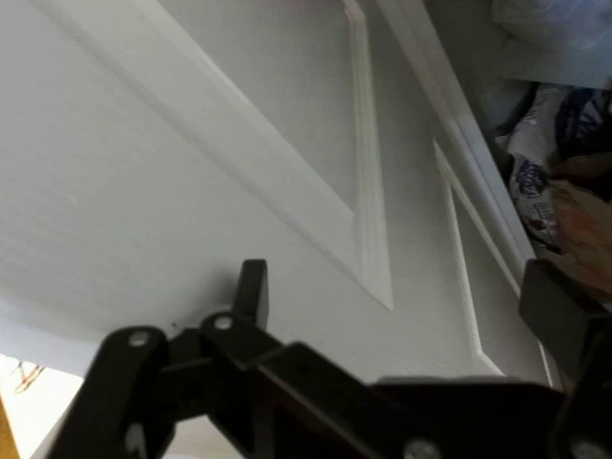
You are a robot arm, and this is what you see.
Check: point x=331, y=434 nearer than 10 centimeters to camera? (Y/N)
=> Y
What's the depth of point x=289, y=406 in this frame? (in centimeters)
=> ~8.6 centimeters
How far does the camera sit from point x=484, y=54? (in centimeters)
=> ~105.2 centimeters
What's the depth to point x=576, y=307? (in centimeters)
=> ~12.8 centimeters
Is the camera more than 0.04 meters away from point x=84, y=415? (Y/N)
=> Y
